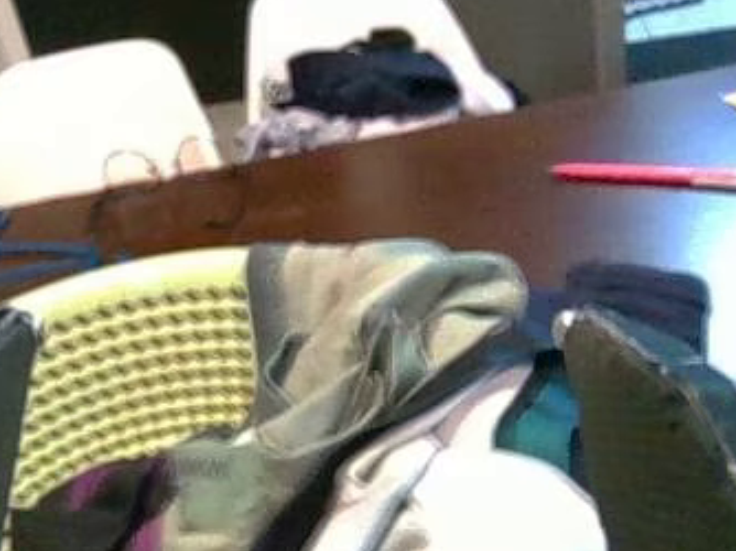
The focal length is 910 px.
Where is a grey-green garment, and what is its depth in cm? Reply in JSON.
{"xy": [355, 322], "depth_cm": 32.6}
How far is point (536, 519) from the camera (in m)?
0.235
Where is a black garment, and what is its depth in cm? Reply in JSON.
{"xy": [380, 76], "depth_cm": 116.5}
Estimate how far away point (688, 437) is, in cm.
8.2
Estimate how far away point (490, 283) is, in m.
0.339
